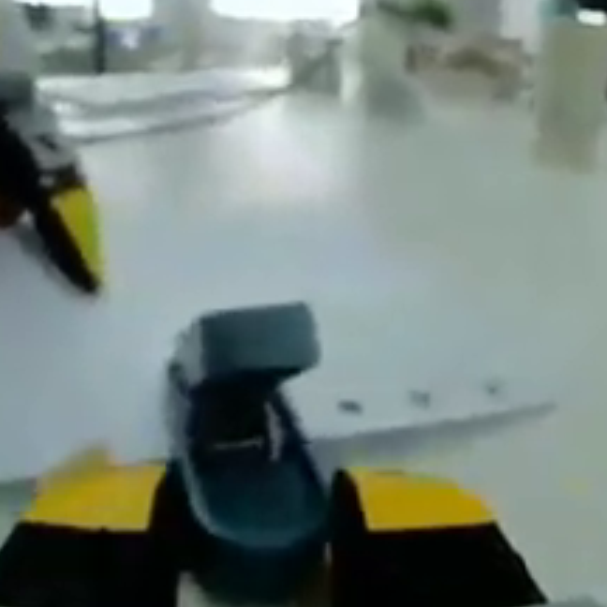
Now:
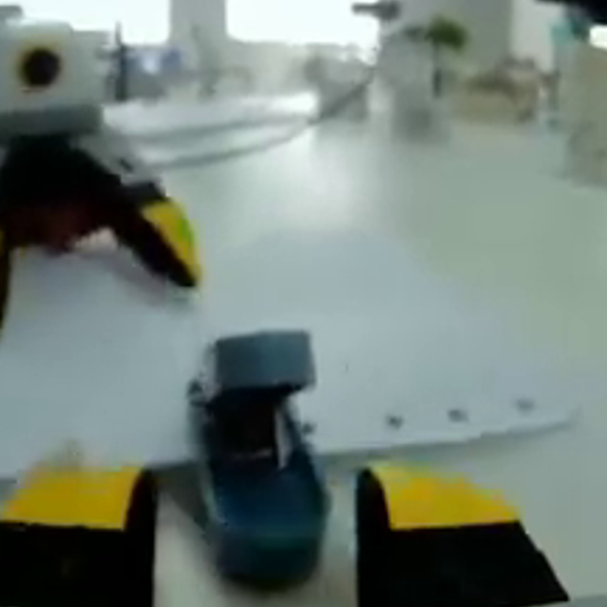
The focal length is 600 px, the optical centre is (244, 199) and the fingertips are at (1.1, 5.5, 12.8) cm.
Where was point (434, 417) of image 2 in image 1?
[397, 402]
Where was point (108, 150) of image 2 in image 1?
[33, 127]
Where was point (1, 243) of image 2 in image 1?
out of view
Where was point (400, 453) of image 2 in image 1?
[363, 445]
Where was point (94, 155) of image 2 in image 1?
[19, 133]
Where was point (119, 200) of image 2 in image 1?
[35, 185]
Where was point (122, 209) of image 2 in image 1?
[37, 194]
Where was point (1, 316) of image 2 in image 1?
out of view
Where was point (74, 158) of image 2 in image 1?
[3, 134]
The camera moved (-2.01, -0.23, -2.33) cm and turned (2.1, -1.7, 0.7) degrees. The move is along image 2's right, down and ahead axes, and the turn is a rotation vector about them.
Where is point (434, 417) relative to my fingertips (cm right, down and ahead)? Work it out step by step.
Match in image 1: (397, 402)
Lens distortion: too large to triangulate
Depth ≈ 18.1 cm
Right of the camera ≈ 6.2 cm
Down from the camera ≈ 7.2 cm
From the fingertips = (right, down, depth) − fingertips = (6.2, 7.2, 18.1) − (1.1, 5.5, 12.8) = (5.1, 1.7, 5.3) cm
Would the fingertips close on that exact spot? no
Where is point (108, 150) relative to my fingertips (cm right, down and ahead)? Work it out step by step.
Match in image 1: (33, 127)
Lens distortion: too large to triangulate
Depth ≈ 31.7 cm
Right of the camera ≈ -7.3 cm
Down from the camera ≈ -2.7 cm
From the fingertips = (right, down, depth) − fingertips = (-7.3, -2.7, 31.7) − (1.1, 5.5, 12.8) = (-8.4, -8.2, 18.9) cm
Would the fingertips close on that exact spot? no
